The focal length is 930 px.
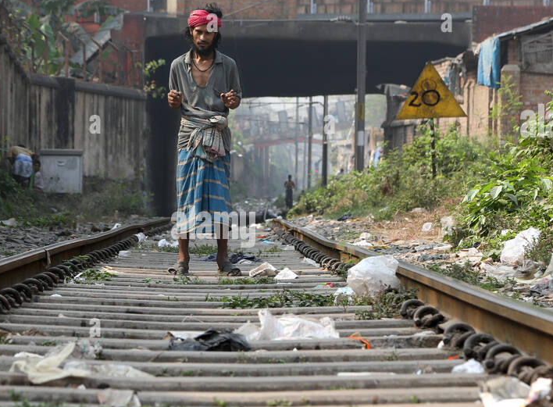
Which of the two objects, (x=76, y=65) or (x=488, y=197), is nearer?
(x=488, y=197)

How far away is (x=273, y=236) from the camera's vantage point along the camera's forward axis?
15.2 meters

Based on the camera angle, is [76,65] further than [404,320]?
Yes

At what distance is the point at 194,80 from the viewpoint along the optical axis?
7315 millimetres

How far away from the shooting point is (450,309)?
15.5 ft

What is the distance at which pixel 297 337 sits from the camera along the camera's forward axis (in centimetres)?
439

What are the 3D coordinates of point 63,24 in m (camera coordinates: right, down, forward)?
(-6.43, -5.40, 28.19)

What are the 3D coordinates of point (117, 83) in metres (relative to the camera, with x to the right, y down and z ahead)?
(-4.97, -3.75, 29.16)

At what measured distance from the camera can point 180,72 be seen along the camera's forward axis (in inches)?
288

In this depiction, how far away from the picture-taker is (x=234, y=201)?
2343 inches

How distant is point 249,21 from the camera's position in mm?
27227

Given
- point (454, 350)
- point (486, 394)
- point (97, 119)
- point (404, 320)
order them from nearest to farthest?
point (486, 394), point (454, 350), point (404, 320), point (97, 119)

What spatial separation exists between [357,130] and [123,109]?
729cm

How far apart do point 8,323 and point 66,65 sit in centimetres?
2386

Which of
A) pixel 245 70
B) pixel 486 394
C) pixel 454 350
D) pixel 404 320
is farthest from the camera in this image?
pixel 245 70

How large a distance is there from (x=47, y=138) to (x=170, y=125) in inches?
398

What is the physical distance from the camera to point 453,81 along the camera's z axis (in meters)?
26.4

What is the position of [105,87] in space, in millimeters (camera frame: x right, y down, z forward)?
(-4790, -3265, 26170)

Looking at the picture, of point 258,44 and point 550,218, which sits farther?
point 258,44

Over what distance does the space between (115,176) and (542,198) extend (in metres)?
18.7

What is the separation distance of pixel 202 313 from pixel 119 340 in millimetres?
1090

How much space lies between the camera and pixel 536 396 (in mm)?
3050

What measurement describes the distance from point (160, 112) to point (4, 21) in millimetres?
9545
